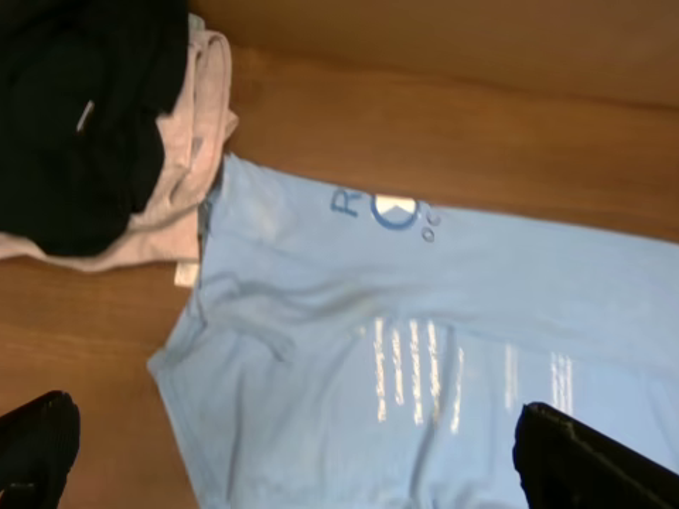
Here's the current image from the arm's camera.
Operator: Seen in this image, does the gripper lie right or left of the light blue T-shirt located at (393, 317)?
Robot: Left
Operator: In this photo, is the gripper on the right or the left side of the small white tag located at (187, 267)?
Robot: Right
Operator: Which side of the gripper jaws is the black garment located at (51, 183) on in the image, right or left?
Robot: Left
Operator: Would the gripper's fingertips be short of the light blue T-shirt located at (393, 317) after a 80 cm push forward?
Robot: Nope
